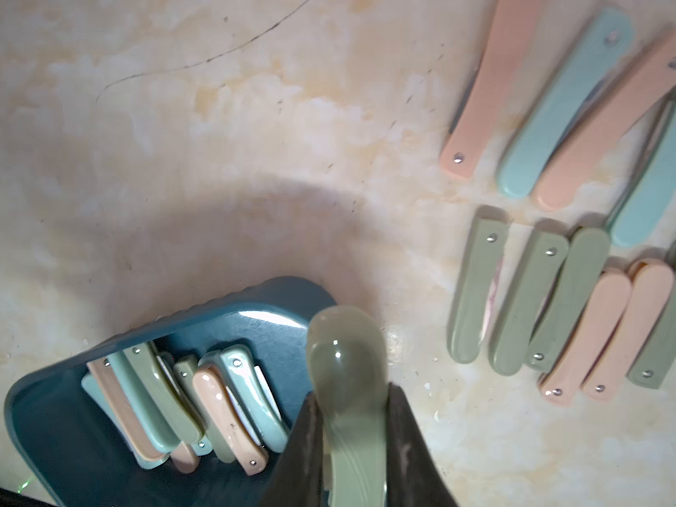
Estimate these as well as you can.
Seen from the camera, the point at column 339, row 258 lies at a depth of 20.5 centimetres.
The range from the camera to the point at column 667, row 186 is 15.2 centimetres.
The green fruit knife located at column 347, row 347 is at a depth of 8.6 centimetres.
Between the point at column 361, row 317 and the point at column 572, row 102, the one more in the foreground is the point at column 361, row 317.
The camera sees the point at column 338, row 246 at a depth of 20.2 centimetres.
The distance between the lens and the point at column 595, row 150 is 15.4 centimetres.
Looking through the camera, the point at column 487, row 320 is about 19.6 centimetres away.
